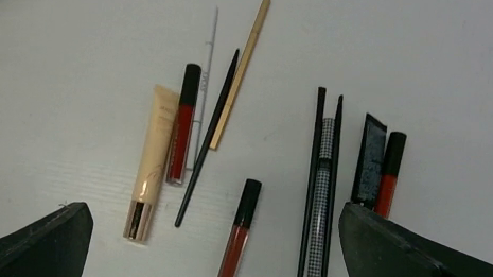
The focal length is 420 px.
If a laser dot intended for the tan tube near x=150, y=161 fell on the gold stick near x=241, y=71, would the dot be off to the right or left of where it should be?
right
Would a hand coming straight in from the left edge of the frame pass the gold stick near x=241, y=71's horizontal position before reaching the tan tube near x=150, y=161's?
no
